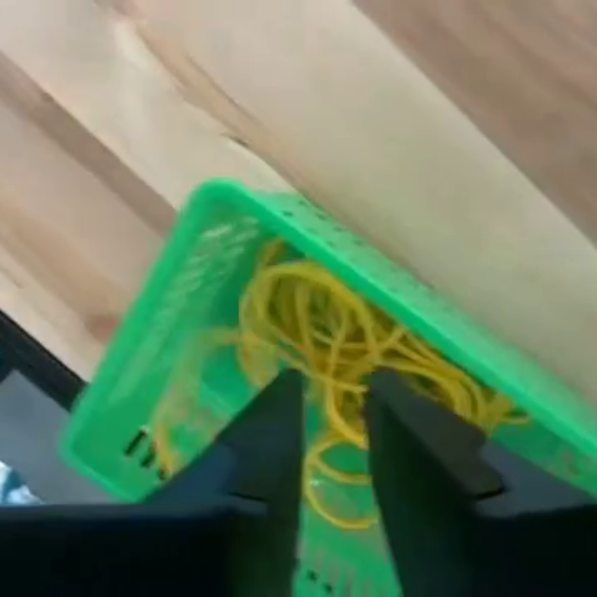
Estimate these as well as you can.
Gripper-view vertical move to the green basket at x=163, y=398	down
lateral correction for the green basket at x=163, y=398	5.8 cm left
